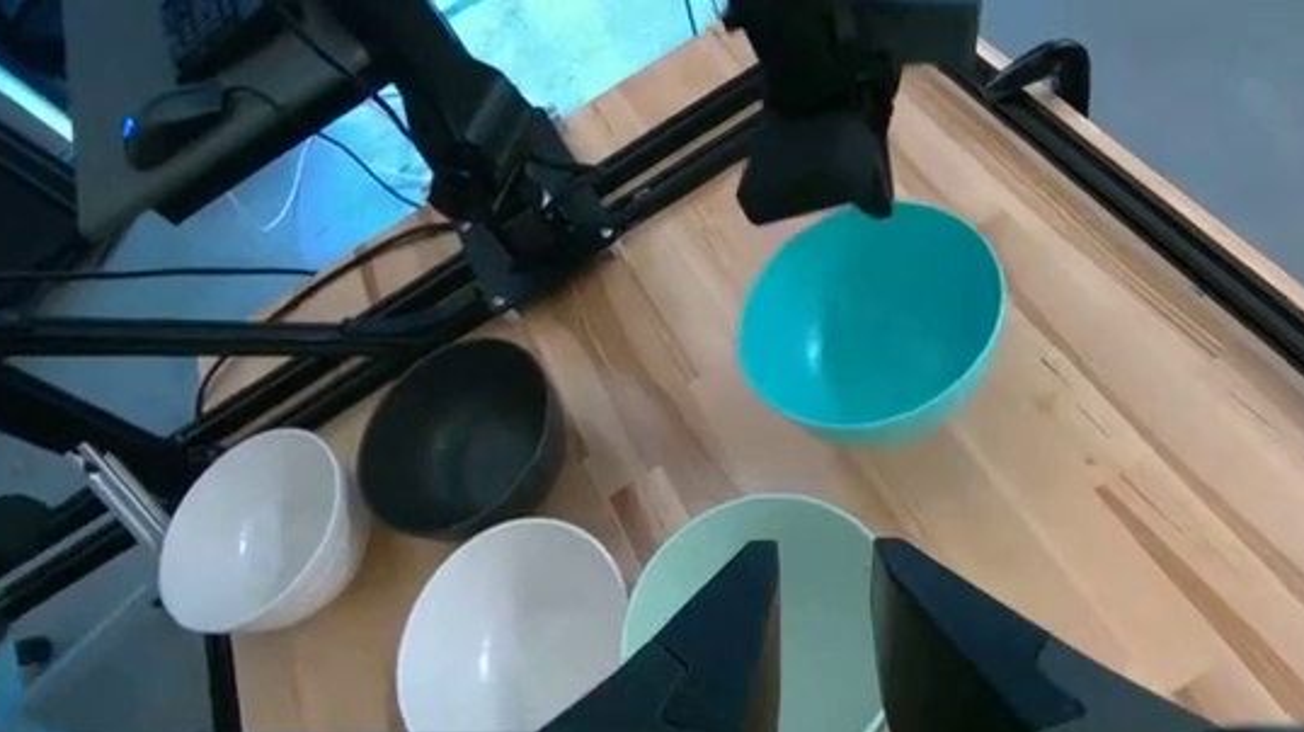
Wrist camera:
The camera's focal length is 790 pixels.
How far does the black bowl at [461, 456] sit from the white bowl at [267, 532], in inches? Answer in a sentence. The real-world distance between the white bowl at [267, 532] and the black bowl at [461, 456] is approximately 6.7 in.
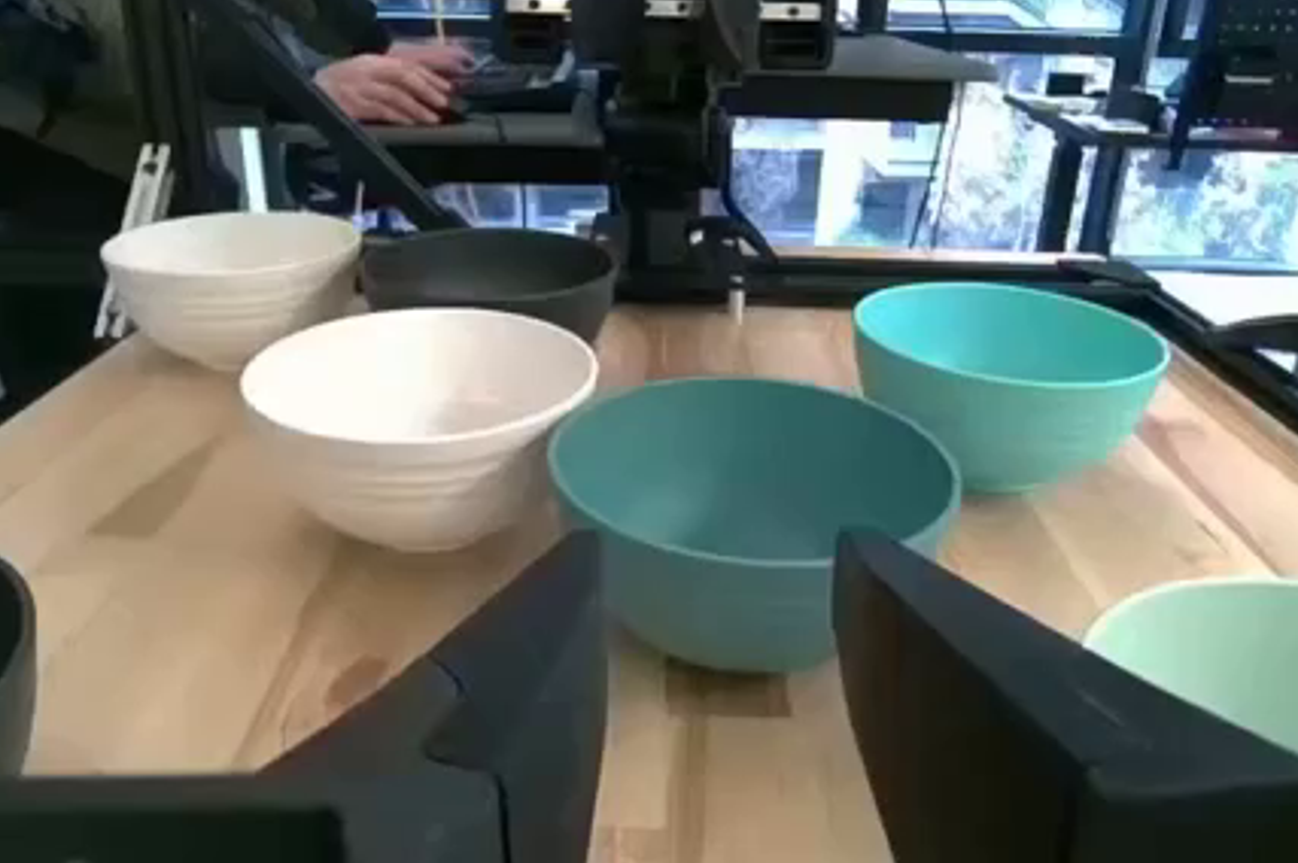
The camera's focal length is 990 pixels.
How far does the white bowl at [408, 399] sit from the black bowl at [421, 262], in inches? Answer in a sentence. The real-world distance between the black bowl at [421, 262] and the white bowl at [408, 399] is approximately 5.9 in.
